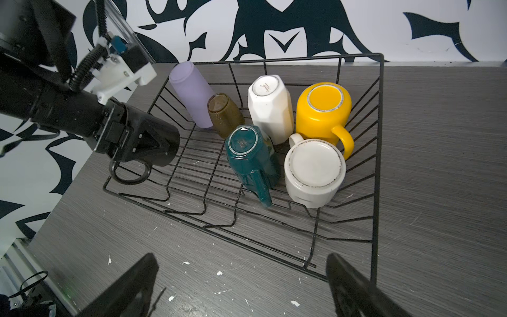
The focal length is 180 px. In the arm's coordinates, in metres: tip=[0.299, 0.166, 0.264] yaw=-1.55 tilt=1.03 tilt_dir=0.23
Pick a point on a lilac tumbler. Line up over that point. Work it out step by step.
Lilac tumbler: at (189, 93)
Spot straight below the gripper: (289, 266)
Gap right in the image: about -0.155 m
Gap up in the image: about 0.306 m
Image right, in the arm's axes = (cos(yaw), sin(yaw)) = (cos(-1.55), sin(-1.55)) = (0.021, -1.000)
Image up, in the arm's axes = (-sin(yaw), cos(yaw)) = (1.000, 0.021)
Move = gap right * image right + gap up * image up = -0.155 * (0.021, -1.000) + 0.306 * (1.000, 0.021) = (0.303, 0.161) m
Goal = tip + move = (0.299, 0.166) + (0.303, 0.161) = (0.602, 0.327) m
Length of the move = sqrt(0.303^2 + 0.161^2) = 0.343 m
Lined up already (within 0.02 m)? 0.343 >= 0.02, so no
